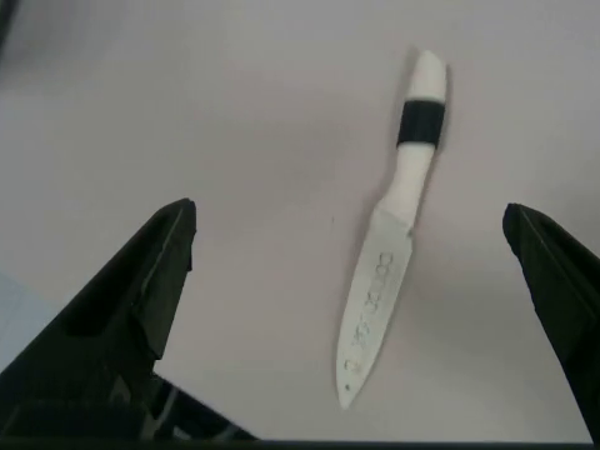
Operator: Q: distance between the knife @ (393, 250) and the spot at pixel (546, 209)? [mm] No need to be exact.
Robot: 84 mm.
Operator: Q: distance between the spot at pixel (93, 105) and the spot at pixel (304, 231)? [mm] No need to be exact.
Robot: 152 mm.
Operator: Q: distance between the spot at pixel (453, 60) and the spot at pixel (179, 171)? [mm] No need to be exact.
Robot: 167 mm.
